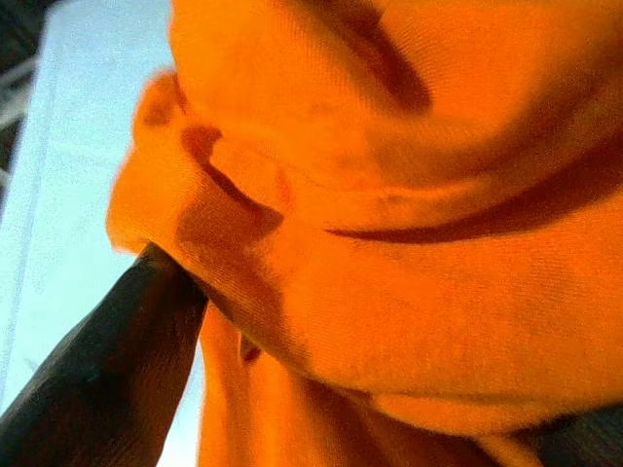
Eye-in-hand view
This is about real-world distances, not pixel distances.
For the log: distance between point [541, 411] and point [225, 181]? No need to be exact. Approx. 7 cm.
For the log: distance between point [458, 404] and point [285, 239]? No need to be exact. Approx. 4 cm.
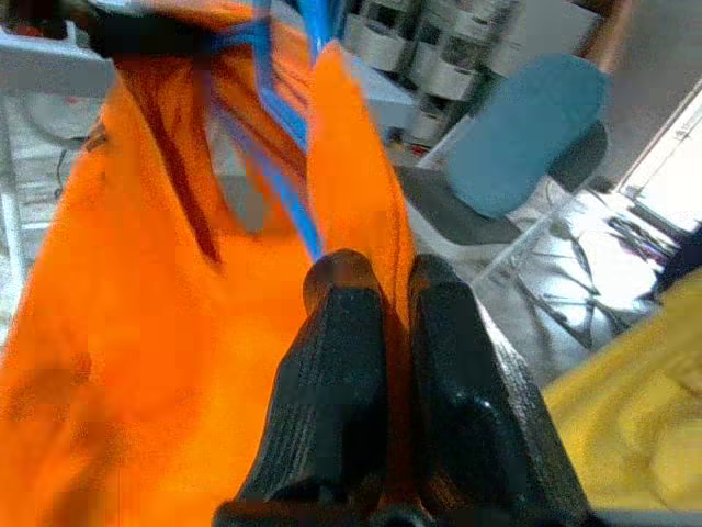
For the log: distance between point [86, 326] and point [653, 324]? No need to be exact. Approx. 96 cm.
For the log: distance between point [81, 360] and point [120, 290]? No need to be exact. Approx. 6 cm.
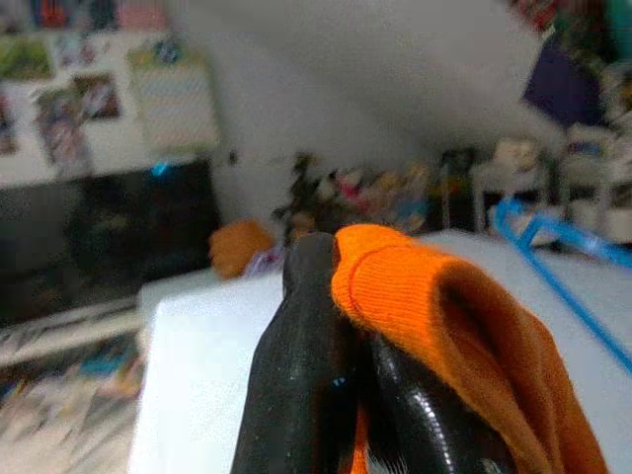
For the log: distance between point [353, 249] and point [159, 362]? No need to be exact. Approx. 59 cm.
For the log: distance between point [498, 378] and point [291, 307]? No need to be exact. Approx. 3 cm.
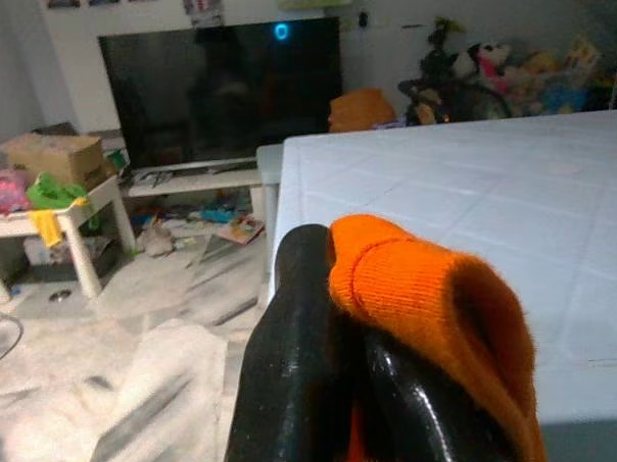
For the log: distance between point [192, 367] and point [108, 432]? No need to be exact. Approx. 28 cm.
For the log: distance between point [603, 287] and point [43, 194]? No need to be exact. Approx. 181 cm.
